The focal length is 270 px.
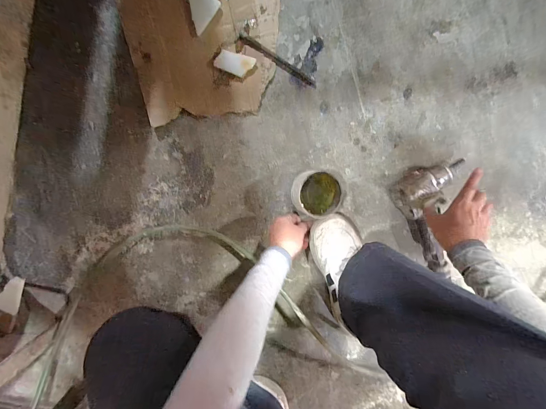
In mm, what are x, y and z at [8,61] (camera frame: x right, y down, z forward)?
(-299, -162, 305)

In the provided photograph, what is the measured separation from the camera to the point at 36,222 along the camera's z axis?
0.505m

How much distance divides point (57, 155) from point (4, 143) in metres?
0.177

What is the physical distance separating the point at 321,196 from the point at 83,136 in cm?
44.5

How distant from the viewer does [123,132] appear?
493mm

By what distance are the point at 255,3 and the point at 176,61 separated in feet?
0.550

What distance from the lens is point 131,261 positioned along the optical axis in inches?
20.68

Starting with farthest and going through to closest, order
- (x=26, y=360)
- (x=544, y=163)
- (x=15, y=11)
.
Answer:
1. (x=544, y=163)
2. (x=26, y=360)
3. (x=15, y=11)

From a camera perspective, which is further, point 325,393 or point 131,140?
point 325,393

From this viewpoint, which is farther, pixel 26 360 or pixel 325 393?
pixel 325 393

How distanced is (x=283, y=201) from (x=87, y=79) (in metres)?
0.408

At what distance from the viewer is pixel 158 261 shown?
1.735 ft

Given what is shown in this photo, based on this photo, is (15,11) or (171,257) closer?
(15,11)

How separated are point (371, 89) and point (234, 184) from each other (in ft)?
1.010

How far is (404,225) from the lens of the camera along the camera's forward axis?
54.0 cm

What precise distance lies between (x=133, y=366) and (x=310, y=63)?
0.557 meters

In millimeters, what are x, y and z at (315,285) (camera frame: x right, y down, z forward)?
(86, 165, 549)

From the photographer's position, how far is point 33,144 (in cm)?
47.0

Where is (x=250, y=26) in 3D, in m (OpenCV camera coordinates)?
(-0.038, -0.308, 0.467)

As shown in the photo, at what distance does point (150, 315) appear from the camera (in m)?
0.397

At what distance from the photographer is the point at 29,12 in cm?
31.1

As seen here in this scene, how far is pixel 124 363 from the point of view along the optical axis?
0.370 m

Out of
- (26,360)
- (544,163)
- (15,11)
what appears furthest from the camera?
(544,163)
